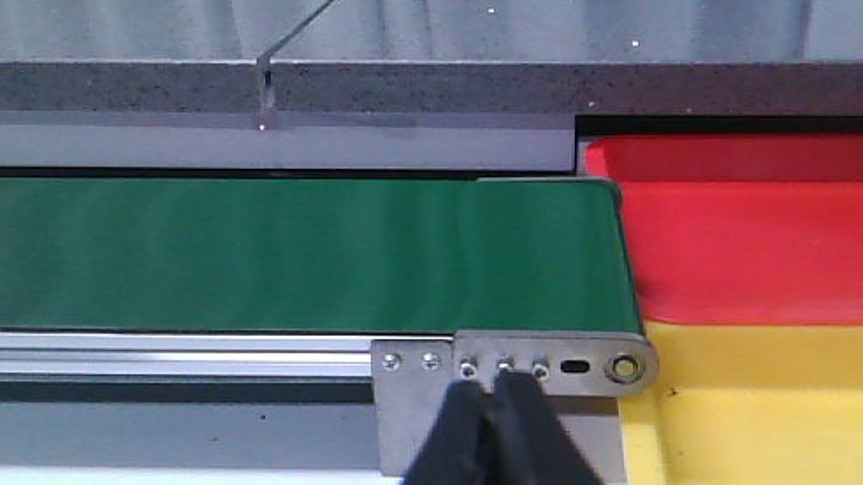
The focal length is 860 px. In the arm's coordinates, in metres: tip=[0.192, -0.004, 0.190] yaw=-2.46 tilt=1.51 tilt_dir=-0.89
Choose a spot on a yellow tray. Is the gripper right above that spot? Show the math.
Yellow tray: at (860, 475)
Going straight down, the gripper lands: below the image
Offset right in the image ≈ 0.140 m
Offset up in the image ≈ 0.192 m
Image right, in the arm's axes = (cos(yaw), sin(yaw)) = (cos(-2.46), sin(-2.46)) = (-0.777, -0.630)
Image up, in the arm's axes = (-sin(yaw), cos(yaw)) = (0.630, -0.777)
Move = offset right · image right + offset up · image up = 0.140 · (-0.777, -0.630) + 0.192 · (0.630, -0.777) = (0.012, -0.237) m
New position = tip + move = (0.192, -0.004) + (0.012, -0.237) = (0.204, -0.241) m
Length of the move = √(0.012² + (-0.237)²) = 0.237 m
Lined up (within 0.02 m)? 0.237 ≥ 0.02, so no
